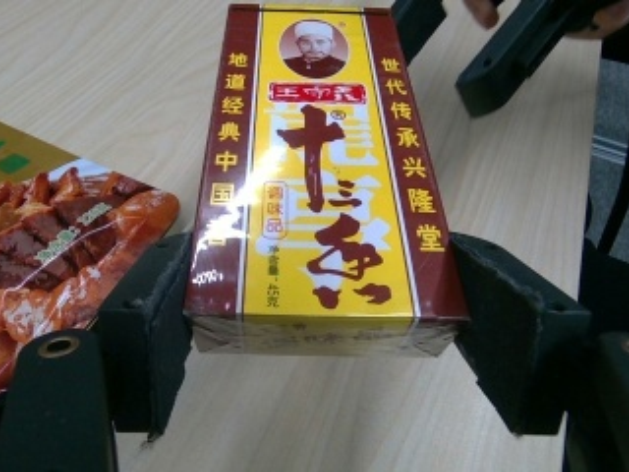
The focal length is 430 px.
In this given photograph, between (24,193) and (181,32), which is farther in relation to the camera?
(181,32)

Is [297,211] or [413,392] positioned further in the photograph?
[413,392]

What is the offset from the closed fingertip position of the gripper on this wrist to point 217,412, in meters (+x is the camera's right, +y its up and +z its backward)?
(-0.040, -0.062, -0.049)

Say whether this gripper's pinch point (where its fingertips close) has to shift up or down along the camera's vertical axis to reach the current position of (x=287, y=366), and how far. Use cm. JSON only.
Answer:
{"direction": "down", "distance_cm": 4.7}

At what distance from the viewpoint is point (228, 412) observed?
16.3cm

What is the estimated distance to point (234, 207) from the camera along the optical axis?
82 mm

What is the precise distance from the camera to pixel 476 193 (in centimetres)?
24.1

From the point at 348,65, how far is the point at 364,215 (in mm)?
50

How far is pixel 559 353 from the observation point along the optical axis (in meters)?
0.07

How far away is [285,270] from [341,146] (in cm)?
3.3

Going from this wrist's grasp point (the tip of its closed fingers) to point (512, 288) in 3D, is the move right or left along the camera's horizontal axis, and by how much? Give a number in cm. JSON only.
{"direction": "right", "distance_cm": 2.9}

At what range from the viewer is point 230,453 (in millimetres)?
155

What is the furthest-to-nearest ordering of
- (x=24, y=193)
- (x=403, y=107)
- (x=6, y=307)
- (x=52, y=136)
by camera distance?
(x=52, y=136) > (x=24, y=193) > (x=6, y=307) > (x=403, y=107)

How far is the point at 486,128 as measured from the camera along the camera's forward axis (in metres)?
0.27

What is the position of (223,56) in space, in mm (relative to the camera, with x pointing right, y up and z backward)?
(-24, 48, -111)

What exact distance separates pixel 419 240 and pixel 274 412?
11.2 centimetres

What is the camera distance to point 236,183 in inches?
3.38

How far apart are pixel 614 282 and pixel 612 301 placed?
0.74 inches

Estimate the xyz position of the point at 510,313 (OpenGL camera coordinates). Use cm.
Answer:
(3.0, -1.2, -6.9)

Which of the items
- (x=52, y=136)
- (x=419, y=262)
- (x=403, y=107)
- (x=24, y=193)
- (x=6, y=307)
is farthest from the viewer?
(x=52, y=136)

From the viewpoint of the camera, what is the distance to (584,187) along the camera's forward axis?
25.1cm

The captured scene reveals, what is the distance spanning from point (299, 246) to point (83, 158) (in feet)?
0.67

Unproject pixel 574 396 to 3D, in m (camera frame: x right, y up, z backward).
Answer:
(0.039, -0.024, -0.067)

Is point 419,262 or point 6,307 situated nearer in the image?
point 419,262

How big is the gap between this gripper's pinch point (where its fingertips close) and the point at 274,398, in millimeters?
82

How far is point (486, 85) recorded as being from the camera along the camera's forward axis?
16.2 centimetres
